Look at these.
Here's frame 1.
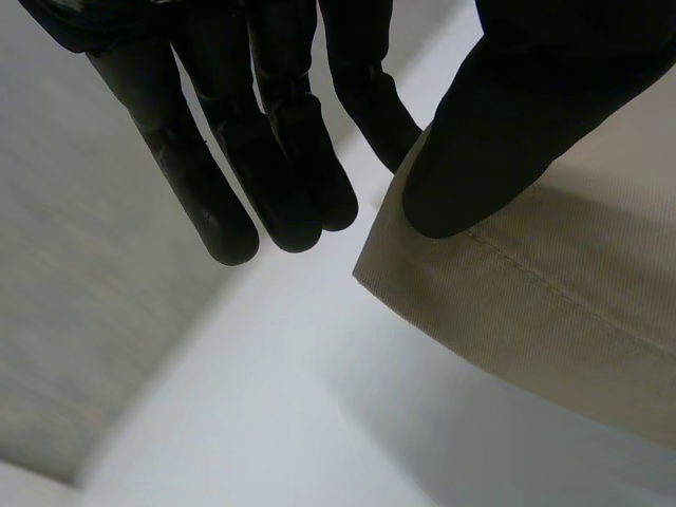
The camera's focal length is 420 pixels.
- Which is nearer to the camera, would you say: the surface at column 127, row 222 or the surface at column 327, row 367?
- The surface at column 327, row 367.
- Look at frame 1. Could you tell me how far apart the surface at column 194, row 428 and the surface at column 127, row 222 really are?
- Approximately 30.9 centimeters.
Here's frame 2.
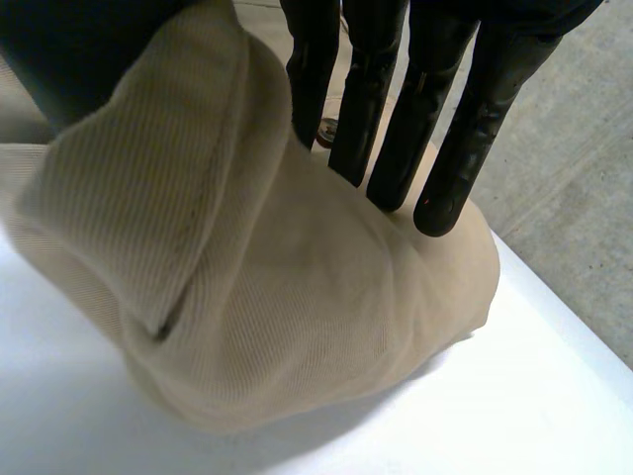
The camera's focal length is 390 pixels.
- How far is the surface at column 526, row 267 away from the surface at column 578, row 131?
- Approximately 20.1 centimeters.
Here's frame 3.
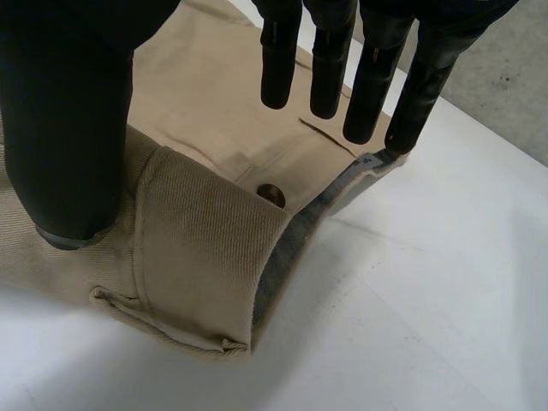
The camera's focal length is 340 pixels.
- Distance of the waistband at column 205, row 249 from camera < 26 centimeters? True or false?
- True.
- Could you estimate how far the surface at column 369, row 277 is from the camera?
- Approximately 21.1 centimeters.
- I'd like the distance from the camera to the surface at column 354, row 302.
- Approximately 19.2 centimeters.
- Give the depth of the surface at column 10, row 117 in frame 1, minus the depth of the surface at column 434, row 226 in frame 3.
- 22.1 centimeters.
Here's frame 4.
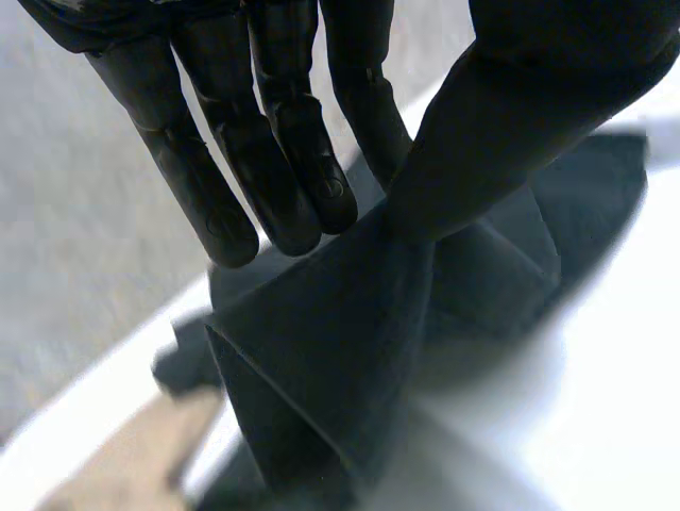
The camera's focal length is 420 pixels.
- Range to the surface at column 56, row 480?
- Approximately 43.0 centimeters.
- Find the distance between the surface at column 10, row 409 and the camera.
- Approximately 63.6 centimeters.
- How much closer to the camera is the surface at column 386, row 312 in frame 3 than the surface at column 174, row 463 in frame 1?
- 22.7 centimeters.
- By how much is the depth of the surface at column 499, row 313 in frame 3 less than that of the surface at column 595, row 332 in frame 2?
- 26.6 centimeters.
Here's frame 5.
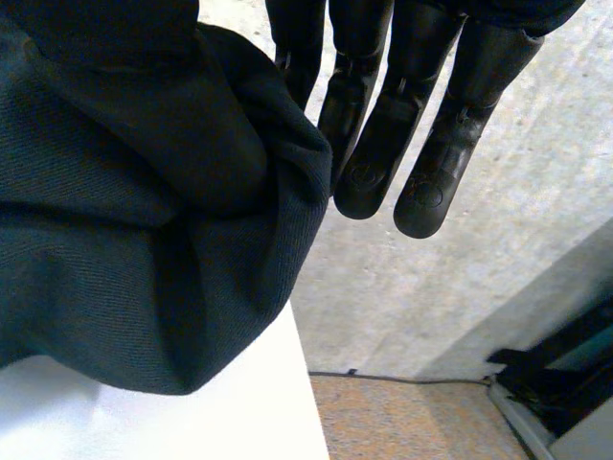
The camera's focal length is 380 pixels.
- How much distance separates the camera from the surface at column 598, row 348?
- Approximately 108.8 centimeters.
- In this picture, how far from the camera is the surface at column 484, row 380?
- Approximately 119.2 centimeters.
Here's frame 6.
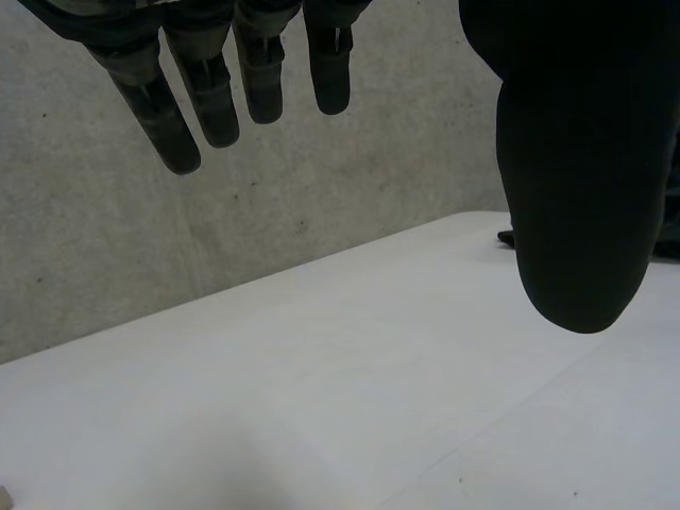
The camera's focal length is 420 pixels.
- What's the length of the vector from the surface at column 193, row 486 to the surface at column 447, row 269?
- Approximately 44.0 centimeters.
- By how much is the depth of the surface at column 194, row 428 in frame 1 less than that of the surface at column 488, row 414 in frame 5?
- 65.4 centimeters.
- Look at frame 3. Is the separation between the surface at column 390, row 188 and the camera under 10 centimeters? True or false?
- False.
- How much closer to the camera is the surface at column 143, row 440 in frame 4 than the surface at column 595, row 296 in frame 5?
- 65.1 centimeters.
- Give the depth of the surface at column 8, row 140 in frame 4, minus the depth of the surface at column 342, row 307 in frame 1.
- 17.8 centimeters.
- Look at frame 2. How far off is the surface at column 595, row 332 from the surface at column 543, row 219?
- Approximately 16.3 centimeters.
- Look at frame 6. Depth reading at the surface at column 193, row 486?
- Approximately 27.5 centimeters.
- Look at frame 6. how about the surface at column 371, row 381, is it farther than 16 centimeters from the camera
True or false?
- True.
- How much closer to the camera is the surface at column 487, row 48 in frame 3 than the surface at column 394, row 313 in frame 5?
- 34.3 centimeters.
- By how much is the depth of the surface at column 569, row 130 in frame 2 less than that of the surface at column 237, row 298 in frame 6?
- 12.1 centimeters.
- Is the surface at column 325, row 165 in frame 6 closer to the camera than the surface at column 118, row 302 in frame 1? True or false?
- False.
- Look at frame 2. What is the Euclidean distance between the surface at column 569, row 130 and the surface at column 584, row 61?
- Approximately 9.5 centimeters.
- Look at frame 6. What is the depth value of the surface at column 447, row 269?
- Approximately 60.8 centimeters.
